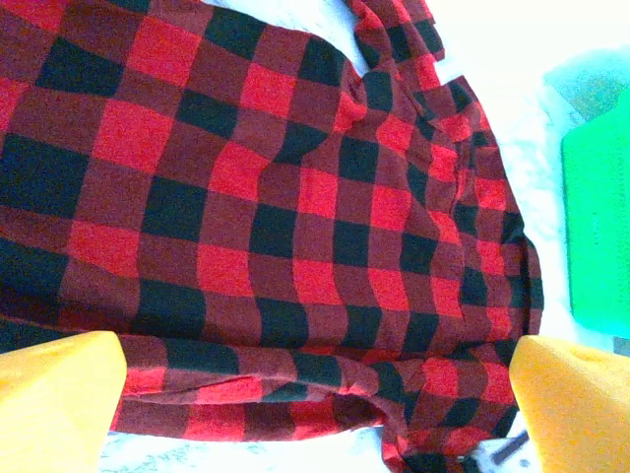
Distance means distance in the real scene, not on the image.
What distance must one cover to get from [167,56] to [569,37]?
0.54 m

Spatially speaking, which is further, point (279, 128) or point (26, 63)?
point (279, 128)

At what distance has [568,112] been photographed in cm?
63.5

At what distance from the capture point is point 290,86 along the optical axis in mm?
312

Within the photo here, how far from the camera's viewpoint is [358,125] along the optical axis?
0.36 metres

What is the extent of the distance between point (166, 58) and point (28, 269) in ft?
0.54

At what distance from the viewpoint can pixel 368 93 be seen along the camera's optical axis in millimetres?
349

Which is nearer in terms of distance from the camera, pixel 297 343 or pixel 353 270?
pixel 297 343

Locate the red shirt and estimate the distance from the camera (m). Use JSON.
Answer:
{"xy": [276, 197], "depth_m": 0.311}

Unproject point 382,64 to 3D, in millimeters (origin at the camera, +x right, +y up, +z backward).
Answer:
(67, 166, -375)

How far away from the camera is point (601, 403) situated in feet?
0.22

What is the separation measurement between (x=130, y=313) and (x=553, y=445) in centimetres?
20.7

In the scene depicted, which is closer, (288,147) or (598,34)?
(288,147)

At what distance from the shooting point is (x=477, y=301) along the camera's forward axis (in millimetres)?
420

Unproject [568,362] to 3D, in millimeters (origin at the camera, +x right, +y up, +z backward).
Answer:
(51, -25, -76)

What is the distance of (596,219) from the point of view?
21.16 inches

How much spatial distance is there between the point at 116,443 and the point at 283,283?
14.8 centimetres

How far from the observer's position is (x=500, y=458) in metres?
0.30
